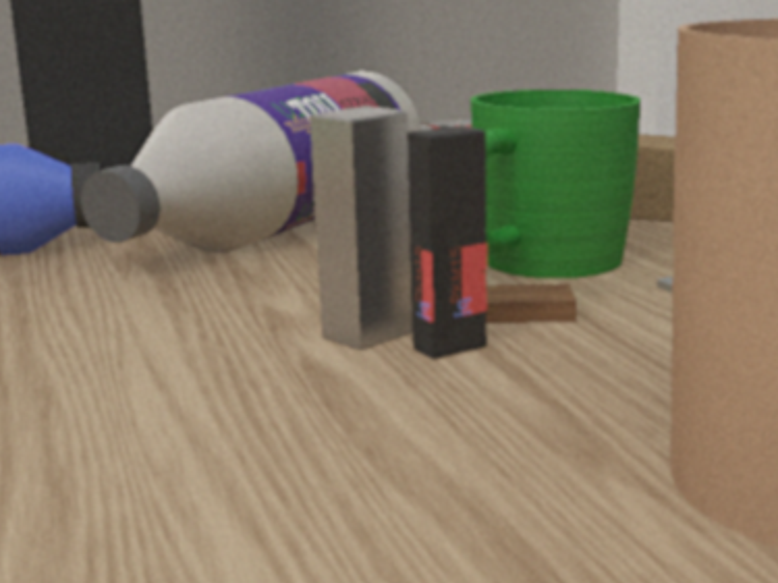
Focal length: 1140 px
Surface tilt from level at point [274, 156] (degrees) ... 71
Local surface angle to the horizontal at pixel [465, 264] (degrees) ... 90
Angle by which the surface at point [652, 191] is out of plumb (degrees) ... 0
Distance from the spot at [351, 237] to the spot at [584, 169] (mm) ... 122
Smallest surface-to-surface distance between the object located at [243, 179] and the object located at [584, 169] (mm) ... 80
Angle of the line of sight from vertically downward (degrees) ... 74
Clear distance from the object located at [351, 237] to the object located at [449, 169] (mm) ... 13
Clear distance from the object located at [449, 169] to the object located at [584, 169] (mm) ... 50
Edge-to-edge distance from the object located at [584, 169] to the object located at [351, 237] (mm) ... 44
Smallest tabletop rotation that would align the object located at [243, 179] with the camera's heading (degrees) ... 29
